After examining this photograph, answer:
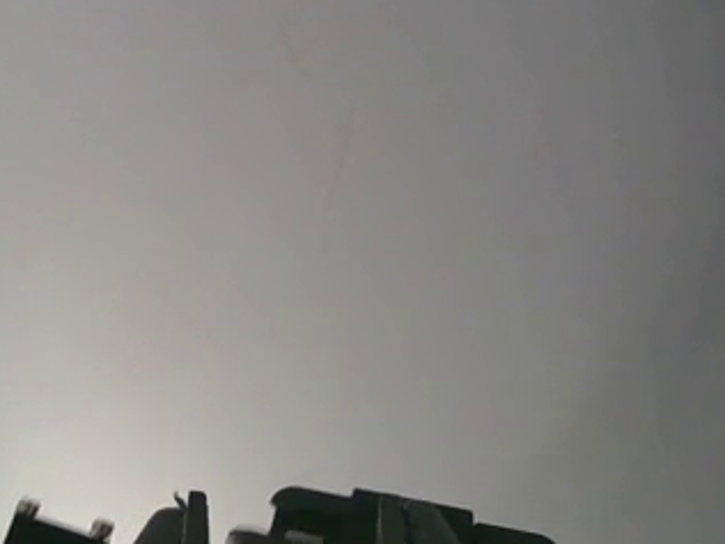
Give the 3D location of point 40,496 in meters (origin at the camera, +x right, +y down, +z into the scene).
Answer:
(-0.262, 0.183, 0.712)

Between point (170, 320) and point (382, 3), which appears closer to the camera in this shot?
point (382, 3)

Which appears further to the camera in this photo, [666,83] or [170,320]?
[170,320]

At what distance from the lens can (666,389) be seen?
2.237 feet

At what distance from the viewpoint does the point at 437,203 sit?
66.6 cm

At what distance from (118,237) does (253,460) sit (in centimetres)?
20.3

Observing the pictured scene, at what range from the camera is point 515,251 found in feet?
2.196

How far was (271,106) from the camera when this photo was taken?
0.659 meters

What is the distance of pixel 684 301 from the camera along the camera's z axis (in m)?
0.670

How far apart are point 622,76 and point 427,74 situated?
0.442ft

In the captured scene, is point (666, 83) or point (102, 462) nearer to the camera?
point (666, 83)

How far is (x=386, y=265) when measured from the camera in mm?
675

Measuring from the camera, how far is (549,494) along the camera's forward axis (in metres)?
0.700

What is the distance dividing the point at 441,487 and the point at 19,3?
0.490 meters

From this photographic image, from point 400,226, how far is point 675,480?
0.908 ft

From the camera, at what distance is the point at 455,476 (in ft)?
2.298

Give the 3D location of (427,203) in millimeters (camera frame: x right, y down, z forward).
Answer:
(46, -51, 666)

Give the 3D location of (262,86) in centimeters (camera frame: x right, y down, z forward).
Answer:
(-7.4, -13.8, 65.7)

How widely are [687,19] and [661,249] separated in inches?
6.30

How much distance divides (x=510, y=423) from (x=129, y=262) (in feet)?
1.026

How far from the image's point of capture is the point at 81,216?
674 millimetres
